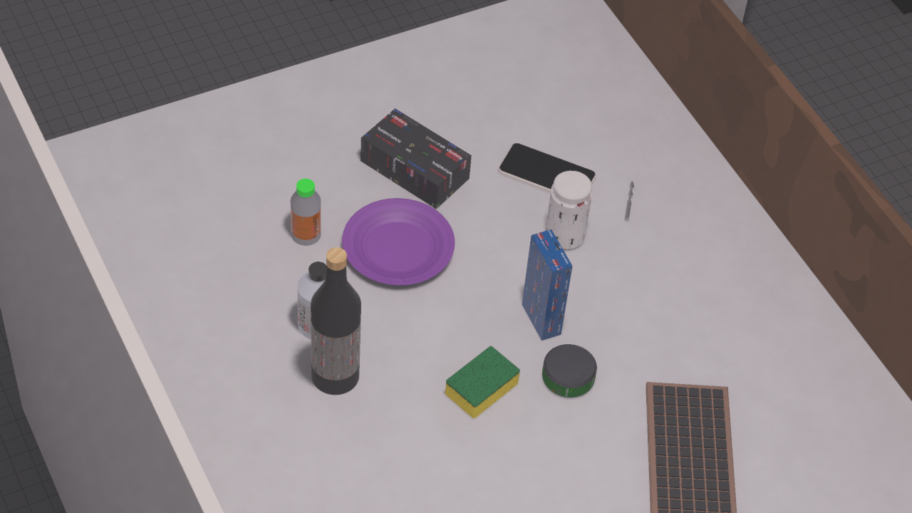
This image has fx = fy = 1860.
I'd like to know the distance between the phone at column 537, row 167 and the can at column 569, row 370. 1.5 feet
Give me the range from the camera to the surface at column 699, row 75. 10.8 feet
Can you tell how far the can at column 569, row 370 is from the camera? 9.6 feet
depth check: the bottle at column 335, row 329 vs the phone at column 537, row 167, which is farther The phone
what depth is the surface at column 276, row 81 at 11.0 feet
